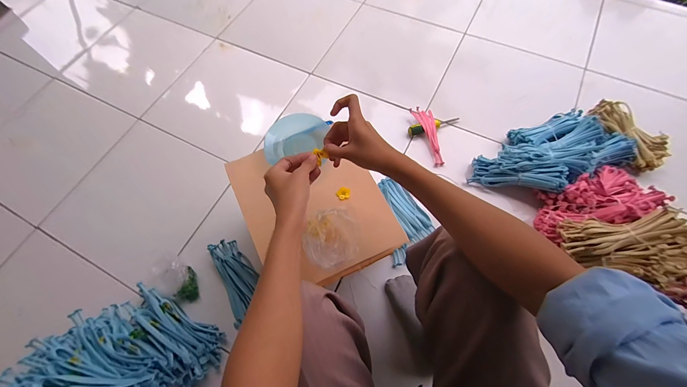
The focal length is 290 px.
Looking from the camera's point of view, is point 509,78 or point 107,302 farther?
point 509,78

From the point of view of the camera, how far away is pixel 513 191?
2.391 feet

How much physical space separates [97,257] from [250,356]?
28.75 inches

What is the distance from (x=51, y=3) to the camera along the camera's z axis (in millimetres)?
1261

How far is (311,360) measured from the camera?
0.945 feet

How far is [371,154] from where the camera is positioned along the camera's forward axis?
373 mm

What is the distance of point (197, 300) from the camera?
2.234 feet

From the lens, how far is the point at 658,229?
1.764 ft

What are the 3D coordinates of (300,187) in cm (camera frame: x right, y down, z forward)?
(-5.3, -0.8, 35.8)

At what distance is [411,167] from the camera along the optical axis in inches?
14.12

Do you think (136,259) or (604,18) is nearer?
(136,259)

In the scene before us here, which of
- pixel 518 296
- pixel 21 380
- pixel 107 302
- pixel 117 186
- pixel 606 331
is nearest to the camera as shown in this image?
pixel 606 331

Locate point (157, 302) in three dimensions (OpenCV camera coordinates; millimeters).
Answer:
(-401, 235, 622)

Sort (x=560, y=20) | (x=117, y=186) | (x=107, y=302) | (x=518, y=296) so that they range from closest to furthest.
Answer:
(x=518, y=296)
(x=107, y=302)
(x=117, y=186)
(x=560, y=20)

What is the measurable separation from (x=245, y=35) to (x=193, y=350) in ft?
3.348

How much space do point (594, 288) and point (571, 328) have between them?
0.117 ft

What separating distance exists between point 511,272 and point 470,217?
6.6 cm

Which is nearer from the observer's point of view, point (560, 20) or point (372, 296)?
point (372, 296)

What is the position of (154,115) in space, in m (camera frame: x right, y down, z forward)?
(-0.587, -0.240, 0.897)

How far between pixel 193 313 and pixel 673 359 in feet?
2.474

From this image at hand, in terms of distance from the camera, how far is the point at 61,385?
1.604ft

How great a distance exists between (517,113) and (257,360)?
131.6 centimetres

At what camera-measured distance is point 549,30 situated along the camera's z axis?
3.616 ft
